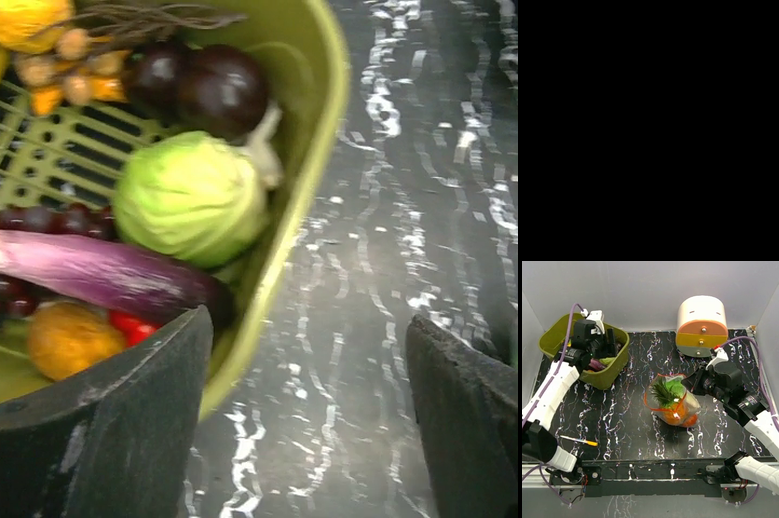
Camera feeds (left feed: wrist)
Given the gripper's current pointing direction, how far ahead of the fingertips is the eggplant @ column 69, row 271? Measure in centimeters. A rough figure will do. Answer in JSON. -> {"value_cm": 8}
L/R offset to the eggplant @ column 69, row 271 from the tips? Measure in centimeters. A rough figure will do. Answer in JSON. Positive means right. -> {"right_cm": -13}
